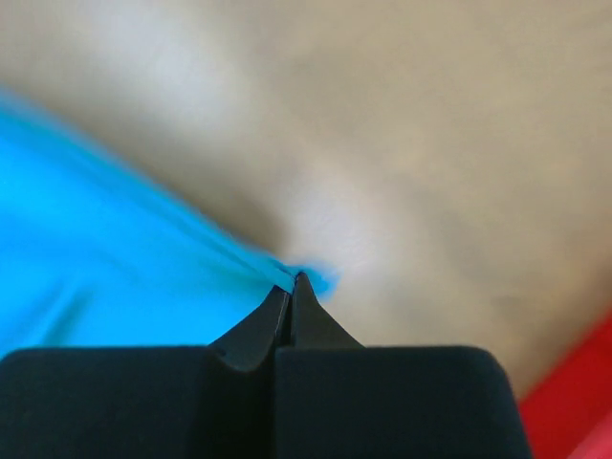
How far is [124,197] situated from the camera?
0.778 ft

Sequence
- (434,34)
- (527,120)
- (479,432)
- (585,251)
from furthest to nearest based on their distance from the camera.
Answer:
(585,251)
(527,120)
(434,34)
(479,432)

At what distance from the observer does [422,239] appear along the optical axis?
0.28m

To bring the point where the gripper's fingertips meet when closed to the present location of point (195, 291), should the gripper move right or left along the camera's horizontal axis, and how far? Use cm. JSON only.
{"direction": "left", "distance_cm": 7.1}

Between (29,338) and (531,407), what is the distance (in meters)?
0.38

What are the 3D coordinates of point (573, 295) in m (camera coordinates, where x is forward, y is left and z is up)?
(0.312, -0.222, -0.054)

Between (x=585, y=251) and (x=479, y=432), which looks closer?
(x=479, y=432)

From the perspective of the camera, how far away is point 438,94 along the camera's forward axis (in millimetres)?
266

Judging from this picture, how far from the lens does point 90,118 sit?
236mm

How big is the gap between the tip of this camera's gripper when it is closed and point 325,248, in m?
0.13

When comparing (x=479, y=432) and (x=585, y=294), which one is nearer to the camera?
(x=479, y=432)

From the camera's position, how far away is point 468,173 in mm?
279

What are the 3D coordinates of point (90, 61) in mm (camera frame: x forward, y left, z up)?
(230, 135, 105)

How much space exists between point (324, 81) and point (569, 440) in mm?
305

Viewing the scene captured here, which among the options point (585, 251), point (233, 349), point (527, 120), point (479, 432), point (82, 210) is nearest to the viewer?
point (479, 432)

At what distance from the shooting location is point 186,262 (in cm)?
25.2

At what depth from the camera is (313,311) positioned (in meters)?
0.10

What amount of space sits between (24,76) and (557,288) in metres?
0.41

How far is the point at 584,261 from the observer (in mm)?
308

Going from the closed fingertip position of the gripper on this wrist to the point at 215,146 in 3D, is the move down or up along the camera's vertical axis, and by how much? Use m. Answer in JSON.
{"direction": "up", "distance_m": 0.076}

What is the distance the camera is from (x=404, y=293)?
0.29 metres

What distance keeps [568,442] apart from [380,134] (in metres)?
0.26

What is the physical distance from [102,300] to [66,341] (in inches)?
1.44

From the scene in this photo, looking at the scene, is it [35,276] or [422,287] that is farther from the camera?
[422,287]

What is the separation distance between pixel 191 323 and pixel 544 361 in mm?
294

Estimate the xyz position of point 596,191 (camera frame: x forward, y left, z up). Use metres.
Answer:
(0.298, -0.231, 0.032)

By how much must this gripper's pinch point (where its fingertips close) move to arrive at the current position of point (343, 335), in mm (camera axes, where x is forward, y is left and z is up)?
(-63, -14, -4)
